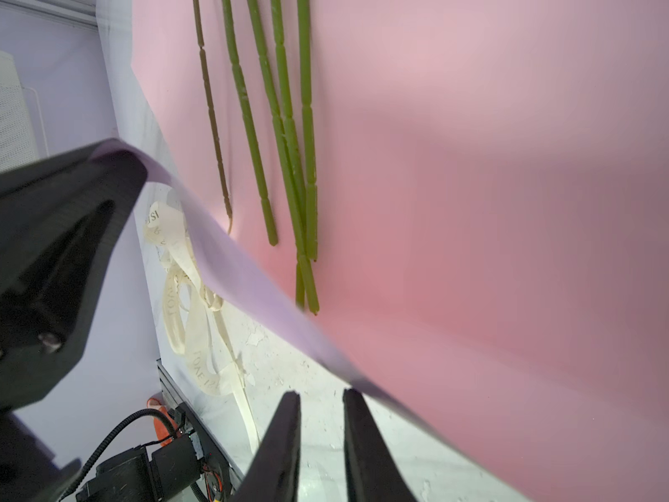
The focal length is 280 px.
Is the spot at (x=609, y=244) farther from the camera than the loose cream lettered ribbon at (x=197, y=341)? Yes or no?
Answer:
No.
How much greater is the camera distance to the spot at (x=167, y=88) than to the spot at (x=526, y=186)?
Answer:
208 millimeters.
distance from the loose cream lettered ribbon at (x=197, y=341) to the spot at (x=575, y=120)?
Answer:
353 millimeters.
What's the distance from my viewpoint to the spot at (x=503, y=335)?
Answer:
97 millimeters.
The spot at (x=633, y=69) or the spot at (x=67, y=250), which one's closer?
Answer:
The spot at (x=633, y=69).
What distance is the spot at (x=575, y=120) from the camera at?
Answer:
75 millimeters.
